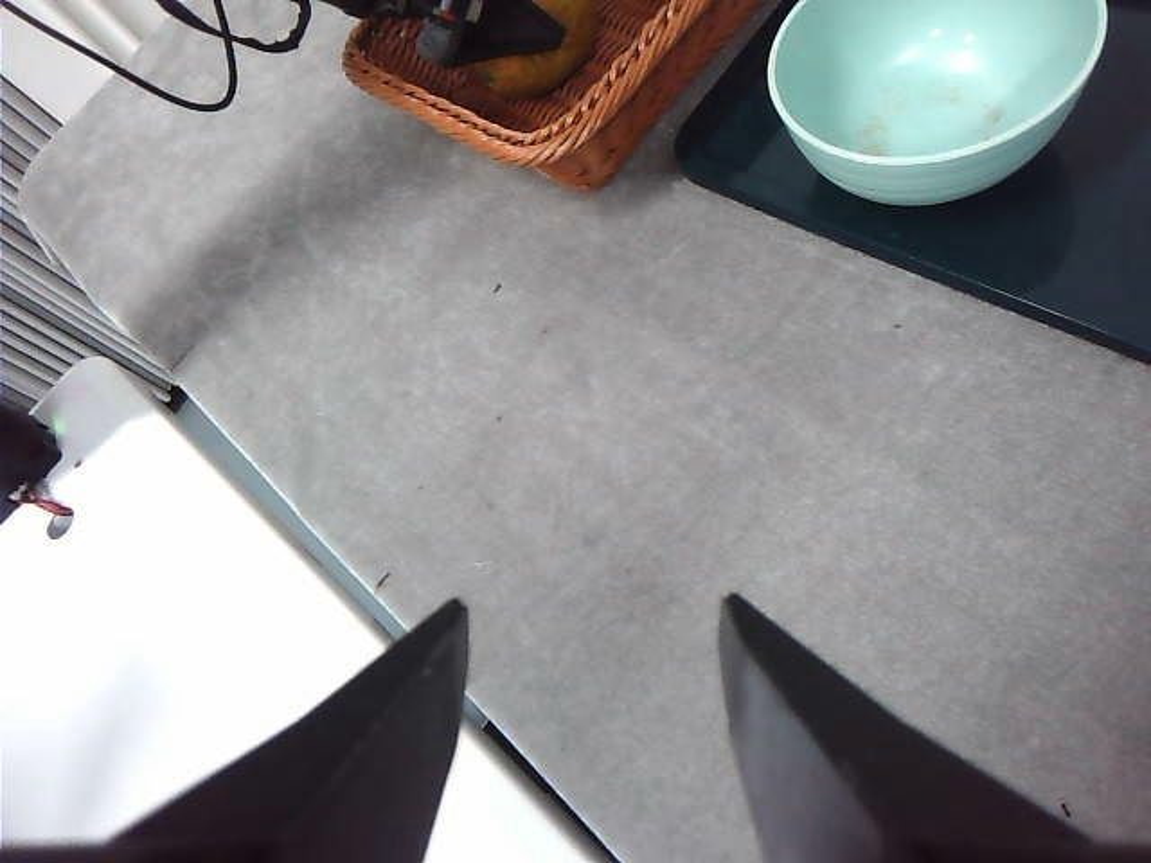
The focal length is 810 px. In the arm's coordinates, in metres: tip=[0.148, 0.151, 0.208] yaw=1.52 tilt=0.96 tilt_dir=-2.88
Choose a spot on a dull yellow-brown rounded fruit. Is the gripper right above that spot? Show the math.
Dull yellow-brown rounded fruit: pixel (522, 76)
Where the gripper would land: (812, 774)
Error right in the image ≈ -0.098 m
Error up in the image ≈ 0.338 m
Image right, in the arm's axes = (cos(yaw), sin(yaw)) = (cos(1.52), sin(1.52)) = (0.051, 0.999)
Image up, in the arm's axes = (-sin(yaw), cos(yaw)) = (-0.999, 0.051)
Move = error right * image right + error up * image up = -0.098 * (0.051, 0.999) + 0.338 * (-0.999, 0.051) = (-0.343, -0.081) m
New position = tip + move = (0.148, 0.151) + (-0.343, -0.081) = (-0.195, 0.070) m
Length of the move = sqrt((-0.343)^2 + (-0.081)^2) = 0.352 m
Lined up (within 0.02 m)? 0.352 >= 0.02, so no
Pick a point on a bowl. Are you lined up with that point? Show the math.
Bowl: pixel (912, 99)
Where the gripper would land: (812, 774)
Error right in the image ≈ 0.083 m
Error up in the image ≈ 0.278 m
Image right, in the arm's axes = (cos(yaw), sin(yaw)) = (cos(1.52), sin(1.52)) = (0.051, 0.999)
Image up, in the arm's axes = (-sin(yaw), cos(yaw)) = (-0.999, 0.051)
Move = error right * image right + error up * image up = 0.083 * (0.051, 0.999) + 0.278 * (-0.999, 0.051) = (-0.273, 0.097) m
New position = tip + move = (0.148, 0.151) + (-0.273, 0.097) = (-0.125, 0.248) m
Length of the move = sqrt((-0.273)^2 + 0.097^2) = 0.290 m
Lined up (within 0.02 m)? 0.290 >= 0.02, so no
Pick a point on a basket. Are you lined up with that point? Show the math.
Basket: pixel (578, 133)
Where the gripper would land: (812, 774)
Error right in the image ≈ -0.057 m
Error up in the image ≈ 0.256 m
Image right, in the arm's axes = (cos(yaw), sin(yaw)) = (cos(1.52), sin(1.52)) = (0.051, 0.999)
Image up, in the arm's axes = (-sin(yaw), cos(yaw)) = (-0.999, 0.051)
Move = error right * image right + error up * image up = -0.057 * (0.051, 0.999) + 0.256 * (-0.999, 0.051) = (-0.259, -0.044) m
New position = tip + move = (0.148, 0.151) + (-0.259, -0.044) = (-0.111, 0.107) m
Length of the move = sqrt((-0.259)^2 + (-0.044)^2) = 0.263 m
Lined up (within 0.02 m)? 0.263 >= 0.02, so no
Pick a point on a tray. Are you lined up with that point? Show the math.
Tray: pixel (1052, 243)
Where the gripper would land: (812, 774)
Error right in the image ≈ 0.118 m
Error up in the image ≈ 0.187 m
Image right, in the arm's axes = (cos(yaw), sin(yaw)) = (cos(1.52), sin(1.52)) = (0.051, 0.999)
Image up, in the arm's axes = (-sin(yaw), cos(yaw)) = (-0.999, 0.051)
Move = error right * image right + error up * image up = 0.118 * (0.051, 0.999) + 0.187 * (-0.999, 0.051) = (-0.181, 0.127) m
New position = tip + move = (0.148, 0.151) + (-0.181, 0.127) = (-0.033, 0.278) m
Length of the move = sqrt((-0.181)^2 + 0.127^2) = 0.221 m
Lined up (within 0.02 m)? 0.221 >= 0.02, so no
